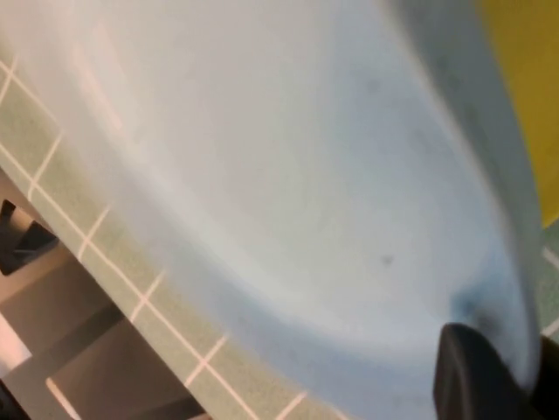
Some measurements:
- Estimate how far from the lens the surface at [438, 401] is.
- approx. 0.114 m
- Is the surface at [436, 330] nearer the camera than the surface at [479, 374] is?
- no
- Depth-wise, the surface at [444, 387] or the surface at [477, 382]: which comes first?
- the surface at [477, 382]
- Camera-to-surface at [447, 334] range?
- approx. 0.109 m
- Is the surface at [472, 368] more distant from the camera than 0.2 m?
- no
